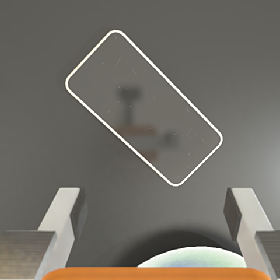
(1) What's the camera's distance to the spot at (167, 214)? A rough figure will do.
Solution: About 263 mm.
(2) Estimate depth: the phone at (143, 108). A rough figure will do.
Solution: About 234 mm.
(3) Please report the distance between the lens and the spot at (144, 227). A rough figure will do.
Solution: About 264 mm.
(4) What's the 3D distance the spot at (222, 210) to the phone at (143, 108)? A rough figure will do.
Solution: About 139 mm.
(5) What distance separates the spot at (220, 202) from the spot at (88, 188)? A rough figure will do.
Solution: About 137 mm.
(6) What's the depth of the spot at (189, 112) in this frame? A rough figure will do.
Solution: About 237 mm.
